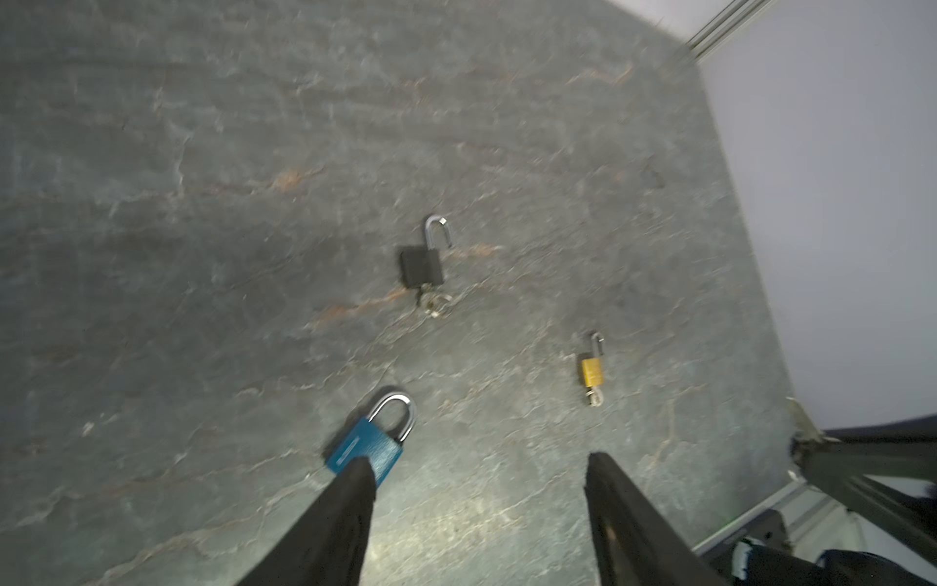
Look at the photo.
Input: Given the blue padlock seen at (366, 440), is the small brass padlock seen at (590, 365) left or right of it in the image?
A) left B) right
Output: B
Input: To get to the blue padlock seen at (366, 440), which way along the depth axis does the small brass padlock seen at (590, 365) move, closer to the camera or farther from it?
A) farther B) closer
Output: B
